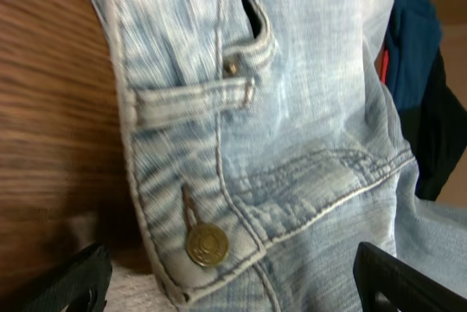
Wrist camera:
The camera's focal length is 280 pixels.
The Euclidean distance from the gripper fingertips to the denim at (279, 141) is 8 cm.
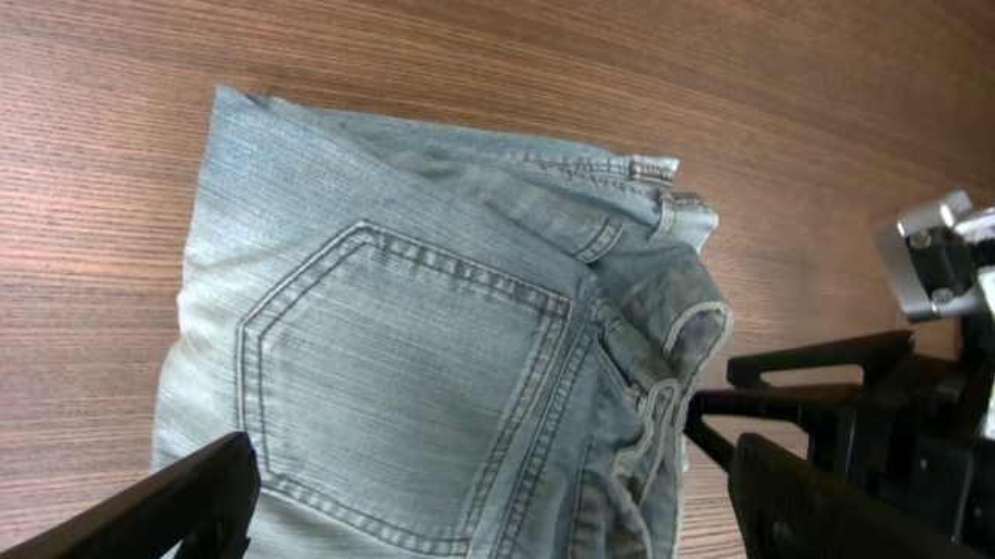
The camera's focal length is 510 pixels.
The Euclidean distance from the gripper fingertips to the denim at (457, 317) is 17 cm.
